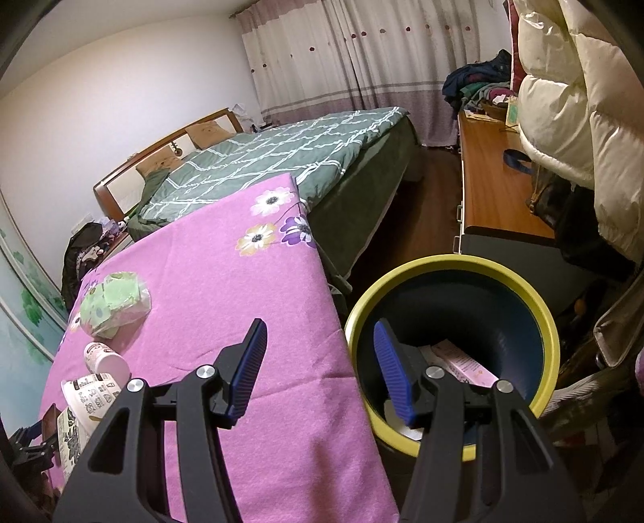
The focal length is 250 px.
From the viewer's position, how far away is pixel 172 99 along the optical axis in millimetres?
1991

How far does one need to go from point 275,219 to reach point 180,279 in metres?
0.167

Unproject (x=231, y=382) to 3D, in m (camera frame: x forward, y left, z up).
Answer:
(0.073, 0.030, -0.040)

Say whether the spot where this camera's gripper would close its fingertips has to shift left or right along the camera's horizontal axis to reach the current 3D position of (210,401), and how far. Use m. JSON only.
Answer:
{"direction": "left", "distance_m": 0.036}

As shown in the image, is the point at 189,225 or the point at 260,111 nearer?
the point at 189,225

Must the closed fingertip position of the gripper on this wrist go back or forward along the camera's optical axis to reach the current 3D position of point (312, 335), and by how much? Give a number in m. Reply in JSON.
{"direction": "forward", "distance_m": 0.074}

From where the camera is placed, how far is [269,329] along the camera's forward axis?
219 mm

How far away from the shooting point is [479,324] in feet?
0.952

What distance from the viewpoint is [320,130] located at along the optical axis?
5.405 feet

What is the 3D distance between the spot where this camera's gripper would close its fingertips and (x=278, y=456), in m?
0.099

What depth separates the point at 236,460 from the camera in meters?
0.130

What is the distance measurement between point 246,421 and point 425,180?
7.410 ft

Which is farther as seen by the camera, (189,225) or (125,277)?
(189,225)

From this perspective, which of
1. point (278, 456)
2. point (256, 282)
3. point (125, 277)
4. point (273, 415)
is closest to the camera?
point (278, 456)

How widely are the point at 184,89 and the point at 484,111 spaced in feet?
9.999

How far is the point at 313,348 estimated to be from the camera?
19.4 centimetres

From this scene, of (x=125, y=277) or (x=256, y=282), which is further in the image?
(x=125, y=277)

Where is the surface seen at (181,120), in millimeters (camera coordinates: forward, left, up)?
(2176, 1592, 1657)

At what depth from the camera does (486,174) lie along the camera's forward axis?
656 millimetres

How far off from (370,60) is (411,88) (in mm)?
574

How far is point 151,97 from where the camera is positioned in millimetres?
1766

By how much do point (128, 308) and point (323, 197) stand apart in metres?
0.727

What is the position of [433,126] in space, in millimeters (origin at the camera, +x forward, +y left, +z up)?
(2259, -1279, 1535)

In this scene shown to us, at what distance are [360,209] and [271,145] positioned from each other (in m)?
1.120

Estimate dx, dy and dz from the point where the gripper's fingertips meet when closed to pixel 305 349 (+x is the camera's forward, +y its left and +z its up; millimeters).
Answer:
(64, 13, -34)

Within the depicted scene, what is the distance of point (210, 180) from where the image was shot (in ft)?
4.959

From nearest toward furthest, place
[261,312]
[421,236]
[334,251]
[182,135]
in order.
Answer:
[261,312] → [334,251] → [421,236] → [182,135]
